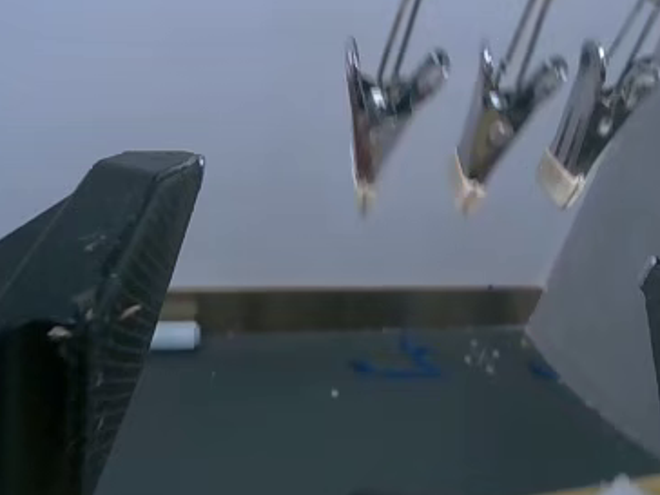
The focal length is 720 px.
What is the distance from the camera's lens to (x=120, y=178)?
0.08 meters

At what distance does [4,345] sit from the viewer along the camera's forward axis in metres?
0.06

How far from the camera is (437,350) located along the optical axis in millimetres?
1203

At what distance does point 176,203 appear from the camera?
0.277 ft
